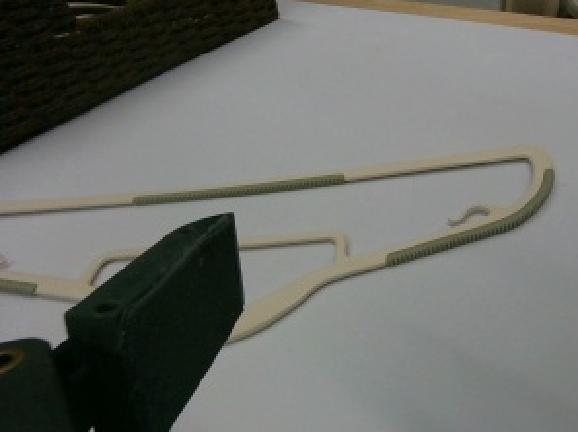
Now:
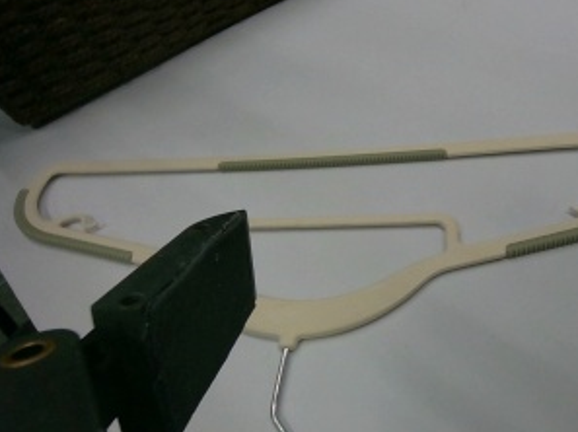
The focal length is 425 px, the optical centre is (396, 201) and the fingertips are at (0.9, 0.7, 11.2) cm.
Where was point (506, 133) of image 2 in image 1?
[401, 157]
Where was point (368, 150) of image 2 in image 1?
[275, 179]
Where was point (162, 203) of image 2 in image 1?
[74, 237]
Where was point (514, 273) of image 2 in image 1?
[397, 278]
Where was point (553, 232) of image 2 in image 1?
[430, 240]
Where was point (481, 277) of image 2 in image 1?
[366, 283]
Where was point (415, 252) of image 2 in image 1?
[306, 265]
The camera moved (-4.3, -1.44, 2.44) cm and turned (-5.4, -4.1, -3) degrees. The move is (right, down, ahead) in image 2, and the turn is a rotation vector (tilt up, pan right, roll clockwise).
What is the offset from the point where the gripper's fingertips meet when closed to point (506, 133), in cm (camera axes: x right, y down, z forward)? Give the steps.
Match in image 1: (401, 157)
Lens distortion: small
Without the rotation = (401, 157) rotated by (5.4, 4.1, 3) degrees = (435, 117)
Shift in x = 435 − 506 = -71 px
Pixels from centre = 435 − 396 = 39 px
Depth = (focal length × move right − pixels from centre × move ahead) ÷ shift = (425 × (-4.3) − 39 × 2.44) ÷ (-71) = (-1827.5 − 95.16) ÷ (-71) = -1922.66 ÷ (-71) = 27.1 cm
Right of the camera = (x − centre x) × depth ÷ focal length = (506 − 396) × 27.1 ÷ 425 = 7.0 cm
Down from the camera = (y − centre y) × depth ÷ focal length = (133 − 201) × 27.1 ÷ 425 = -4.3 cm
Offset = (right, down, depth) − fingertips = (7.0, -4.3, 27.1) − (0.9, 0.7, 11.2) = (6.1, -5.0, 15.9) cm
Would closing now pinch that exact spot? no
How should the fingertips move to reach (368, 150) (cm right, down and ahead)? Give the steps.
Match in image 1: (275, 179)
Lens distortion: small
Without the rotation = (275, 179) rotated by (5.4, 4.1, 3) degrees = (309, 134)
Shift in x = 309 − 368 = -59 px
Pixels from centre = 309 − 396 = -87 px
Depth = (focal length × move right − pixels from centre × move ahead) ÷ shift = (425 × (-4.3) − (-87) × 2.44) ÷ (-59) = (-1827.5 − (-212.28)) ÷ (-59) = -1615.22 ÷ (-59) = 27.4 cm
Right of the camera = (x − centre x) × depth ÷ focal length = (368 − 396) × 27.4 ÷ 425 = -1.8 cm
Down from the camera = (y − centre y) × depth ÷ focal length = (150 − 201) × 27.4 ÷ 425 = -3.3 cm
Offset = (right, down, depth) − fingertips = (-1.8, -3.3, 27.4) − (0.9, 0.7, 11.2) = (-2.7, -4.0, 16.2) cm
Would closing now pinch that exact spot? no
